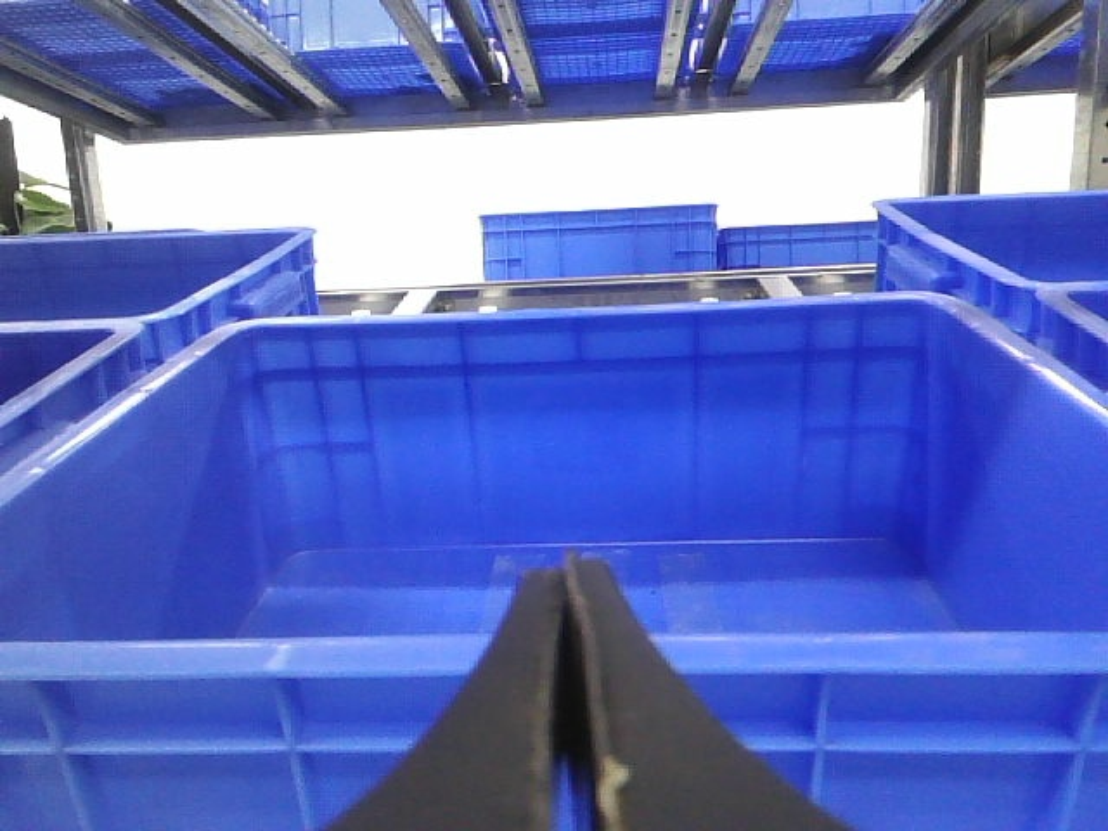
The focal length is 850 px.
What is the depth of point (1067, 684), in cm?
21.2
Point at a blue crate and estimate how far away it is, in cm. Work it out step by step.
Location: (625, 241)
Edges: (483, 248), (715, 237)
Span in the image = √((715 - 483)² + (248 - 237)²) = 232 px
Physical span ≈ 41.9 cm
Distance = focal length · physical span / span in the image = 850 · 41.9 / 232 = 153.5 cm
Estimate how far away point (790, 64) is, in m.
2.005
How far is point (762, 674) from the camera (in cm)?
21.0
